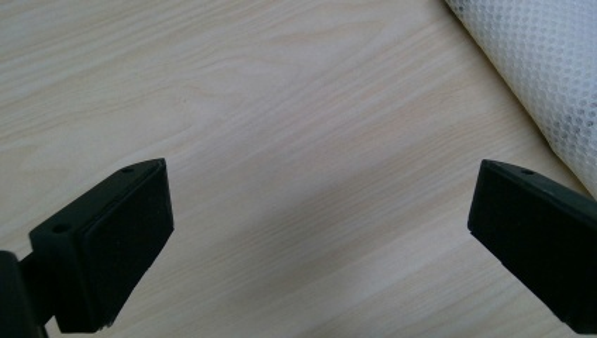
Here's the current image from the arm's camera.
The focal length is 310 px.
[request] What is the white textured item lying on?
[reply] A light wood-grain surface
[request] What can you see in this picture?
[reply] Two black gripper fingers are above a light wood-grain surface, with part of a white, mesh-textured item in the upper right corner.
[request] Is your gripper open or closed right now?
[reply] My gripper is open.
[request] Length of the straight line joining the surface at (264, 296) and the textured cloth near (542, 78), in mm?
[reply] 186mm
